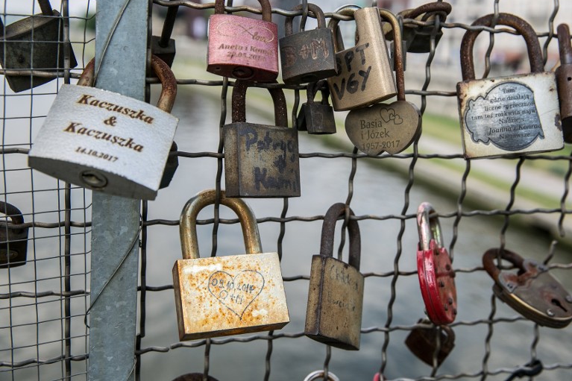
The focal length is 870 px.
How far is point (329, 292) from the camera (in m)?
0.479
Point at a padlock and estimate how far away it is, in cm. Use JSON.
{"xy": [226, 279], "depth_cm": 46.1}
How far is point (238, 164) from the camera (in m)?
0.462
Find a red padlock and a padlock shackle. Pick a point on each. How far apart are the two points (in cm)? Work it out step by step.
Red padlock: at (435, 269), depth ~ 50.7 cm
Padlock shackle: at (225, 201), depth ~ 49.2 cm
Gap across the image ~ 12.7 cm
Depth gap = 50.7 - 49.2 = 1.5 cm
Straight-line distance = sqrt(gap across the image**2 + depth gap**2) = sqrt(12.7**2 + 1.5**2) = 12.8 cm
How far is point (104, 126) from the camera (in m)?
0.410
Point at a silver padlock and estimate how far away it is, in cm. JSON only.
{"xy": [107, 138], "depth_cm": 40.7}
